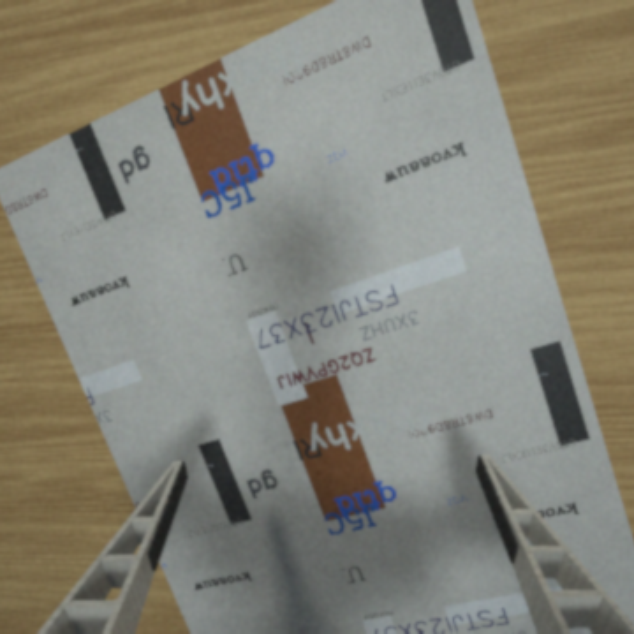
What is the depth gap between the gripper fingertips and the sheet of paper seen at (x=328, y=330), along the approach direction only? (in cm)
=> 5.4 cm
How do I get my jaws over to the point at (x=534, y=381)? Need all three directions. (in cm)
=> Right: 8.0 cm, up: 0.9 cm and forward: 3.5 cm
Is the fingertip distance to the point at (x=148, y=386) shorter than 17 cm?
=> Yes
